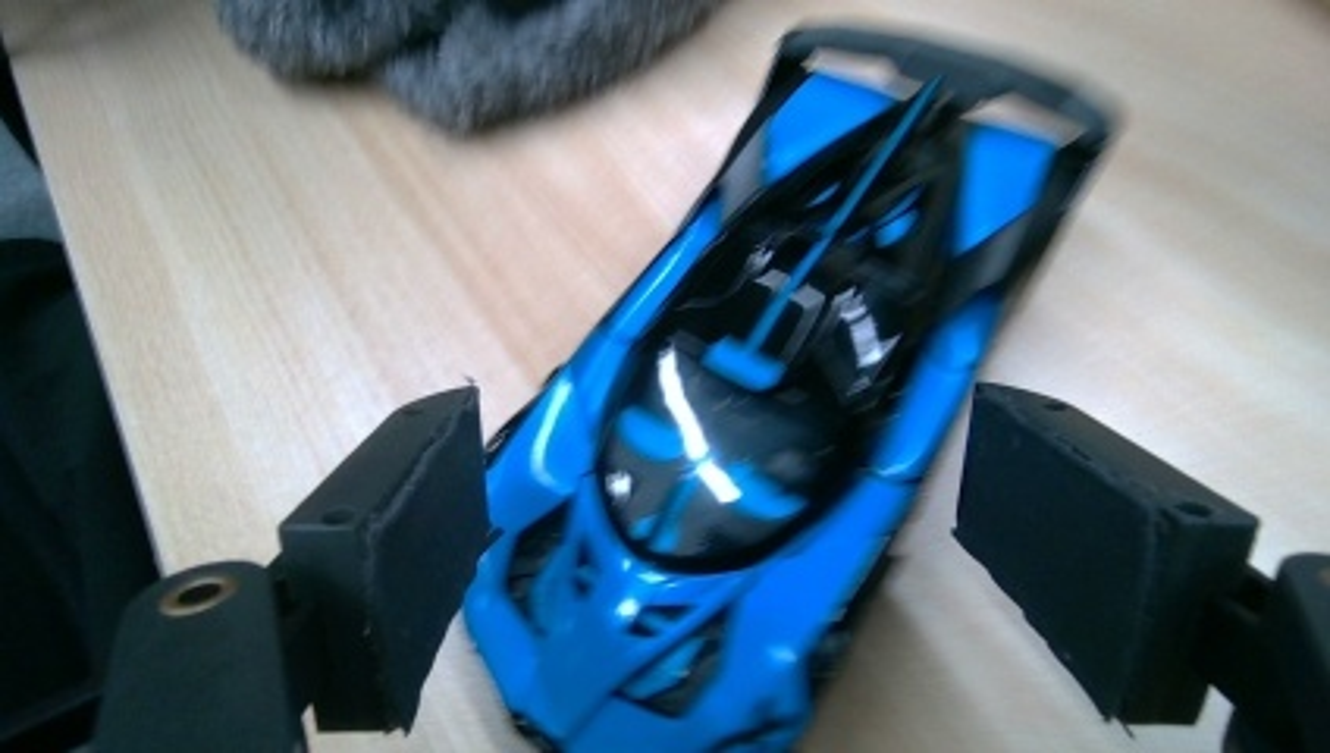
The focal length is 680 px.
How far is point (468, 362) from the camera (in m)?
0.156
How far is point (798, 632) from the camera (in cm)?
10.7
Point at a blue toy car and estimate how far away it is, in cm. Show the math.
Pixel: (707, 462)
Edges: (611, 315), (920, 475)
Size in pixels = √((920 − 611)² + (475 − 315)²) = 348 px
Physical size ≈ 6.4 cm
Distance from the camera = focal length × physical size / size in pixels = 680 × 6.4 / 348 = 12.5 cm
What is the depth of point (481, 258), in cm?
17.1
